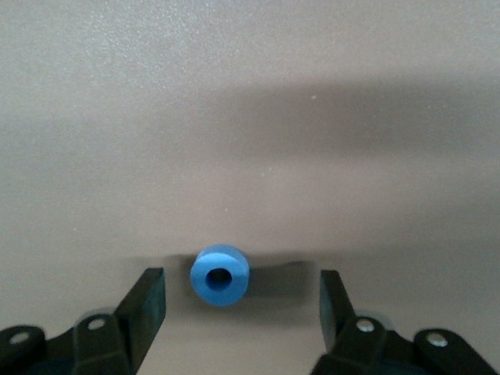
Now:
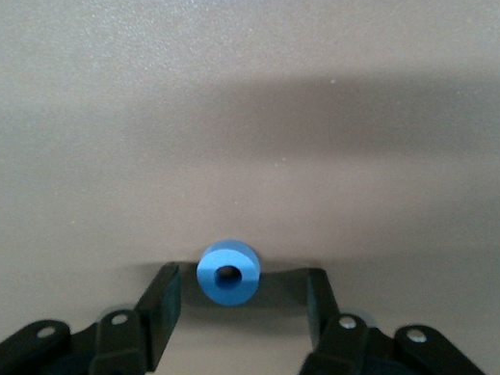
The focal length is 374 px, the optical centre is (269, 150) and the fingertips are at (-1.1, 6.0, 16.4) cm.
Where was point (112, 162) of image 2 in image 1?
[111, 172]
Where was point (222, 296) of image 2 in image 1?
[213, 297]
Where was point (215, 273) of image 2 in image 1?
[207, 276]
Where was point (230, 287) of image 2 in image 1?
[221, 289]
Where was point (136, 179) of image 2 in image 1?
[133, 189]
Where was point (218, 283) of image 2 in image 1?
[209, 285]
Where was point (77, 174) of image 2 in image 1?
[78, 183]
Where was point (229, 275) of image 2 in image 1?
[220, 277]
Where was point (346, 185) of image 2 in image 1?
[340, 187]
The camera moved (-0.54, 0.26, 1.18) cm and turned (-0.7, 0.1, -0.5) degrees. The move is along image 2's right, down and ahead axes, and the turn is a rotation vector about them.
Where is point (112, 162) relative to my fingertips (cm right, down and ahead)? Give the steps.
Match in image 1: (111, 172)
Lens distortion: small
Corrected for the turn = (111, 172) rotated by (0.7, -0.1, 0.5) degrees = (110, 166)
Parallax in y = 166 - 162 = 4 px, too small to triangulate
Depth ≈ 14.9 cm
Right of the camera = (x - centre x) * depth / focal length = (112 - 269) * 14.9 / 374 = -6.3 cm
Down from the camera = (y - centre y) * depth / focal length = (162 - 150) * 14.9 / 374 = 0.5 cm
Offset = (right, down, depth) - fingertips = (-6.3, 0.5, 14.9) - (-1.1, 6.0, 16.4) = (-5.2, -5.5, -1.5) cm
If I closed now, would that point be between the fingertips? no
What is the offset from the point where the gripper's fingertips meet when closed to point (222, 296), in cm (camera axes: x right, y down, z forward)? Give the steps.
Match in image 1: (213, 297)
Lens distortion: small, but the parallax is too slight for a reliable depth
Depth ≈ 14.9 cm
Right of the camera = (x - centre x) * depth / focal length = (222 - 269) * 14.9 / 374 = -1.9 cm
Down from the camera = (y - centre y) * depth / focal length = (296 - 150) * 14.9 / 374 = 5.8 cm
Offset = (right, down, depth) - fingertips = (-1.9, 5.8, 14.9) - (-1.1, 6.0, 16.4) = (-0.8, -0.2, -1.5) cm
If I closed now, would that point be between the fingertips? yes
